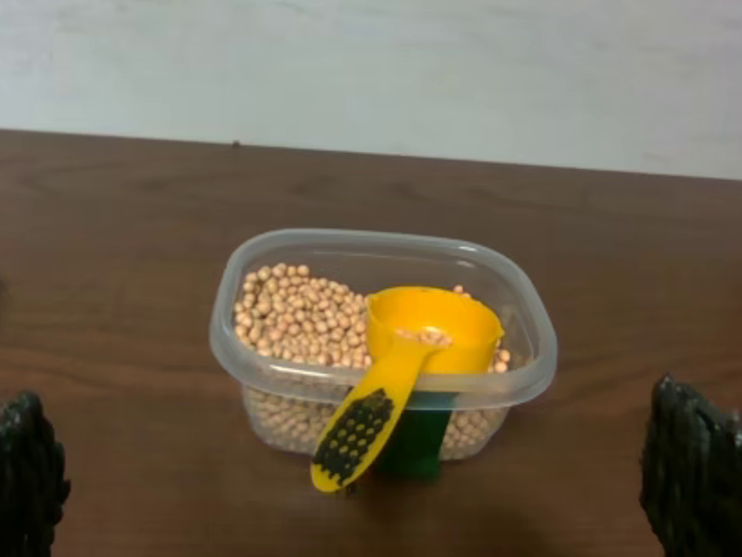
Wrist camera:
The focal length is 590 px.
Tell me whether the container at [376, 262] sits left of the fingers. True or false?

false

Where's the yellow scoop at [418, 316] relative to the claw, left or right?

right

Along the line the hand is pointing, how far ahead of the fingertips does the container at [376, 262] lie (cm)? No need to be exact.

22 cm

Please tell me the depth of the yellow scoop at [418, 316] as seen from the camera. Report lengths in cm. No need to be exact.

31 cm

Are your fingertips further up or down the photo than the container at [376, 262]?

down

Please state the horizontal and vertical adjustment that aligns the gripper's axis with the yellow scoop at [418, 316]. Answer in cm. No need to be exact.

4 cm right, then 9 cm down

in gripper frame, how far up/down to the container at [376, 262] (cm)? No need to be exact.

8 cm down

